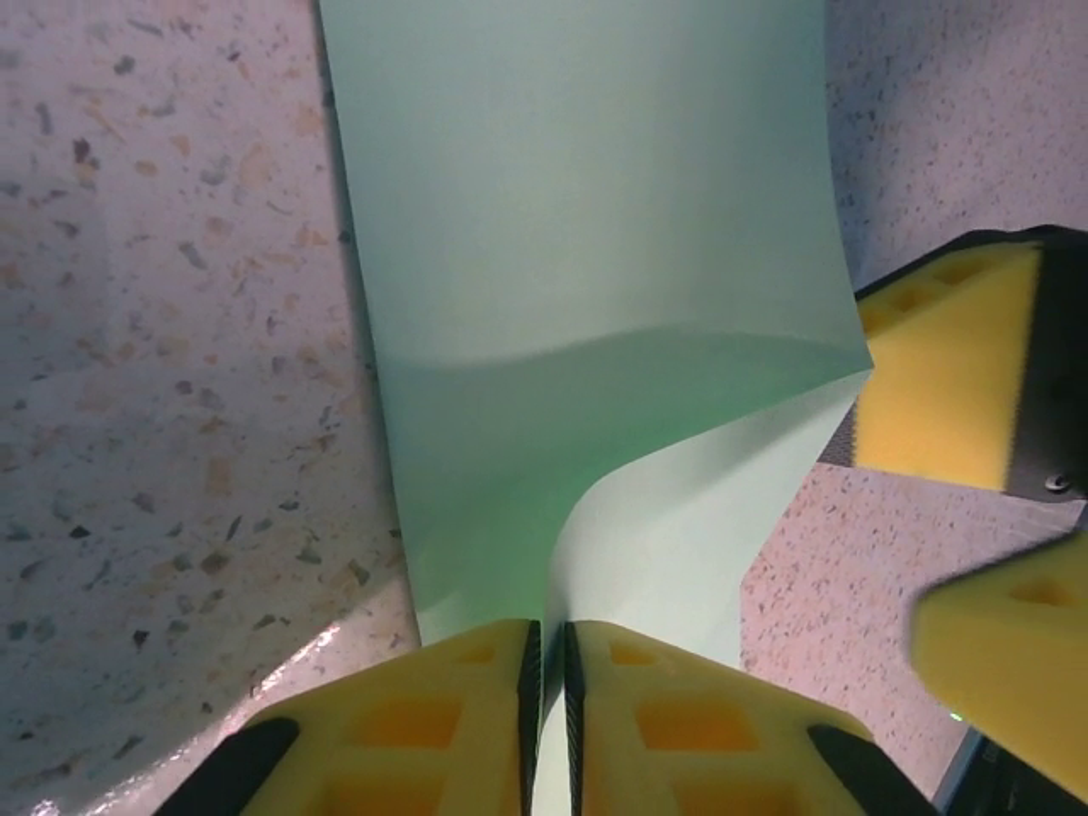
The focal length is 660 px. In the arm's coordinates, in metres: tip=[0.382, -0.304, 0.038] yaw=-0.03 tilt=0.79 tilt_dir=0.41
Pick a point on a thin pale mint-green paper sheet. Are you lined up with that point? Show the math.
Thin pale mint-green paper sheet: at (621, 347)
Spot straight below the gripper: (459, 595)
Gap right in the image: about 0.036 m
Gap up in the image: about 0.039 m
Image right, in the arm's axes = (cos(yaw), sin(yaw)) = (cos(-0.03), sin(-0.03)) = (1.000, -0.030)
Image up, in the arm's axes = (-sin(yaw), cos(yaw)) = (0.030, 1.000)
Move = gap right * image right + gap up * image up = 0.036 * (1.000, -0.030) + 0.039 * (0.030, 1.000) = (0.037, 0.038) m
Target = tip + move = (0.382, -0.304) + (0.037, 0.038) = (0.419, -0.266) m
Distance to move = sqrt(0.037^2 + 0.038^2) = 0.053 m
Lined up (within 0.02 m)? 0.053 >= 0.02, so no
